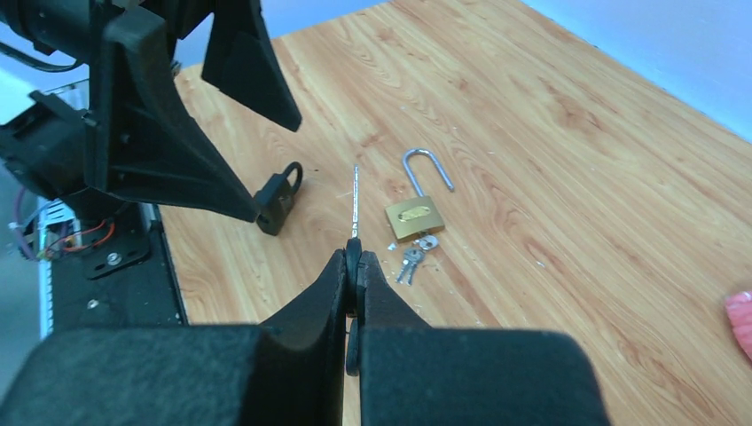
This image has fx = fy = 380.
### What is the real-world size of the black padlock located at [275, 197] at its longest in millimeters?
87 millimeters.

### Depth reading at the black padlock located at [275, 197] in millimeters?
412 millimeters.

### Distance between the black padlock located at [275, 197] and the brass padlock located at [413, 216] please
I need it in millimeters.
154 millimeters.

